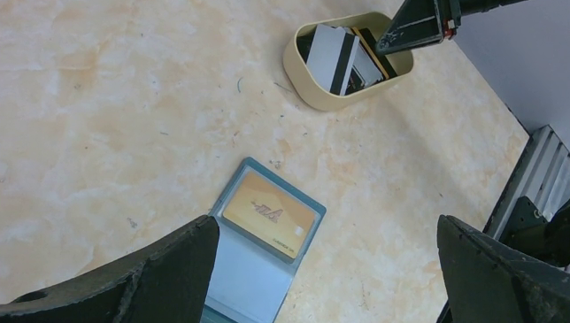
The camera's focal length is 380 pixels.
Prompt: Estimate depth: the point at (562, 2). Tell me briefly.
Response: Somewhere near 58.6 centimeters.

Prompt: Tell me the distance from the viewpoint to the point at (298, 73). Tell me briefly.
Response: 44.5 centimeters, roughly.

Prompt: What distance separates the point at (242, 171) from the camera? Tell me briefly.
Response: Estimated at 39.6 centimeters.

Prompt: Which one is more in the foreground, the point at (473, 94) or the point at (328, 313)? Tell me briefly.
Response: That's the point at (328, 313).

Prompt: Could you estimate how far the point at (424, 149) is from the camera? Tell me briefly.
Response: The depth is 53.0 centimeters.

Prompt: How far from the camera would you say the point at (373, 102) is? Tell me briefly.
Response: 52.2 centimeters, roughly.

